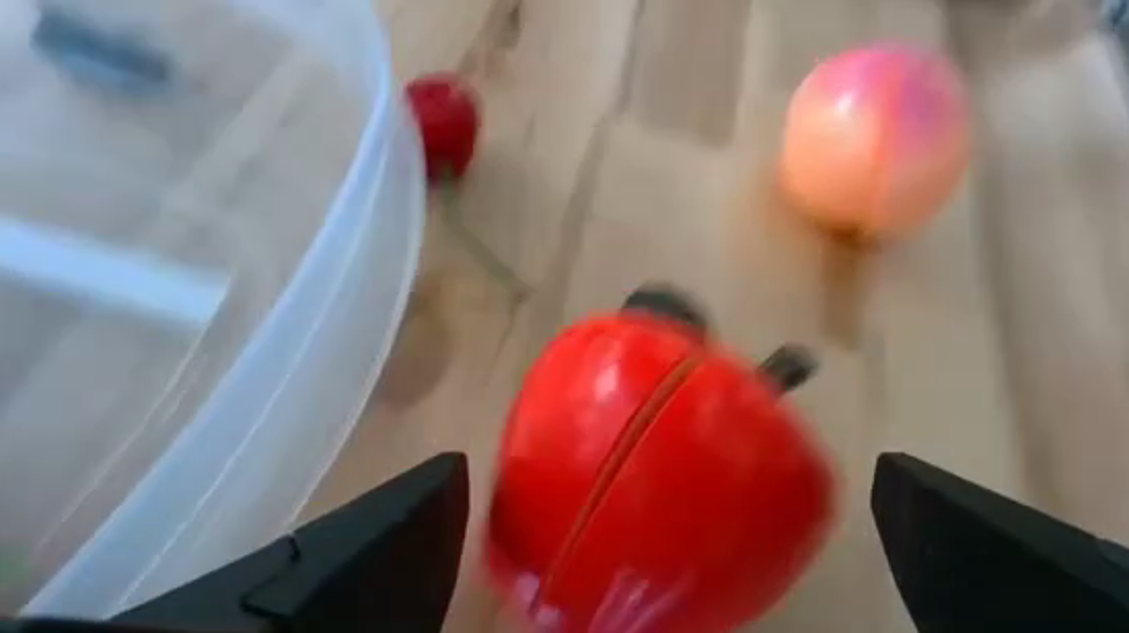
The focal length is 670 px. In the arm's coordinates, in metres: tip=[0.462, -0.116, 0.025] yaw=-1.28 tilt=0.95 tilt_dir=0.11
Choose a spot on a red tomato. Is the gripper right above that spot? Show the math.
Red tomato: pixel (652, 490)
Going straight down, the gripper lands at: (688, 487)
Offset right in the image ≈ -0.013 m
Offset up in the image ≈ -0.011 m
Image right, in the arm's axes = (cos(yaw), sin(yaw)) = (cos(-1.28), sin(-1.28)) = (0.287, -0.958)
Image up, in the arm's axes = (-sin(yaw), cos(yaw)) = (0.958, 0.287)
Move = offset right × image right + offset up × image up = -0.013 × (0.287, -0.958) + (-0.011) × (0.958, 0.287) = (-0.014, 0.009) m
New position = tip + move = (0.462, -0.116) + (-0.014, 0.009) = (0.448, -0.107) m
Distance to move = √((-0.014)² + 0.009²) = 0.017 m
Lined up (within 0.02 m)? 0.017 < 0.02, so yes
